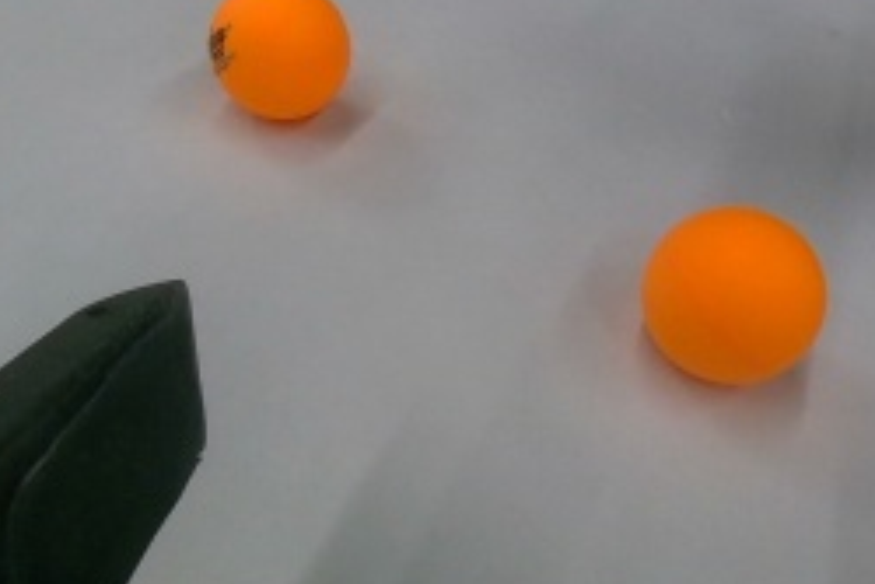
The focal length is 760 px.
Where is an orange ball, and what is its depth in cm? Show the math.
Pixel: (733, 278)
Endpoints: (642, 295), (824, 295)
Apparent span = 824 - 642 = 182 px
Actual span ~ 3.7 cm
Depth = focal length * actual span / apparent span = 760 * 3.7 / 182 = 15.5 cm
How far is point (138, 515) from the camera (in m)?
0.07
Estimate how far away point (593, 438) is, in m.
0.16
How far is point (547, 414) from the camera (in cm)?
16.4
